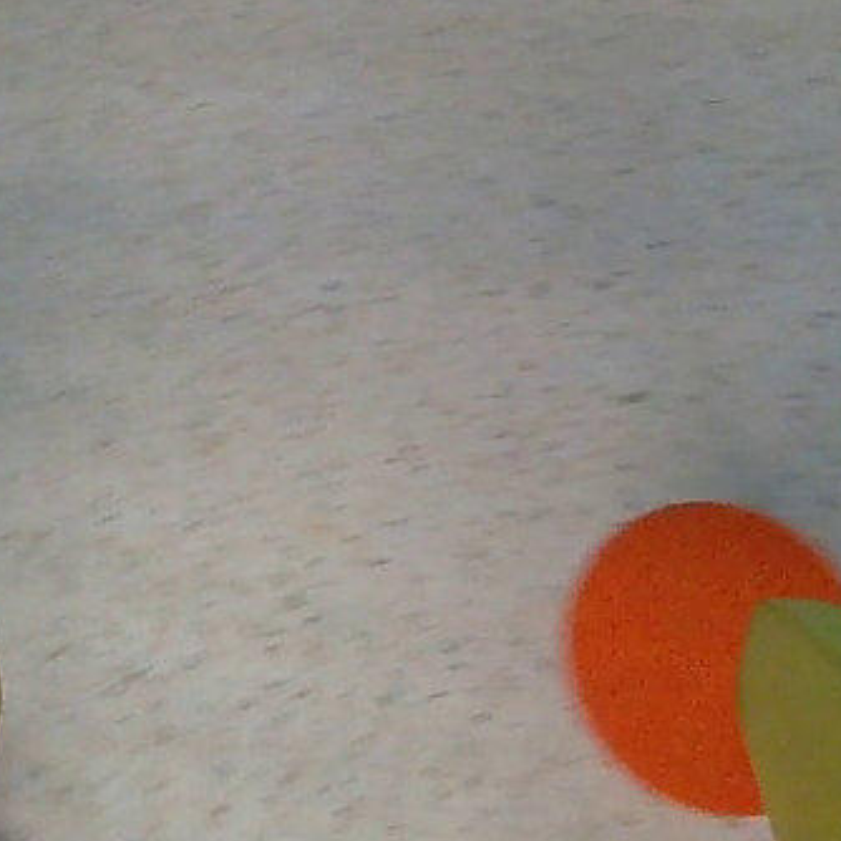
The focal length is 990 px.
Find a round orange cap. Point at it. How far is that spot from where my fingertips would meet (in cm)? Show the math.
Where the fingertips would meet: pixel (365, 653), depth ≈ 9.3 cm
Round orange cap: pixel (676, 643), depth ≈ 16.7 cm
Ahead = object depth − fingertip depth = 16.7 − 9.3 = 7.4 cm
Right of the fingertips ≈ 5.4 cm
Down from the fingertips ≈ 2.6 cm
Total distance = √(ahead² + right² + down²) = √(7.4² + 5.4² + 2.6²) = 9.5 cm
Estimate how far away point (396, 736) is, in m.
0.278
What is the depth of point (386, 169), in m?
0.359
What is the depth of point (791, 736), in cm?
8.4
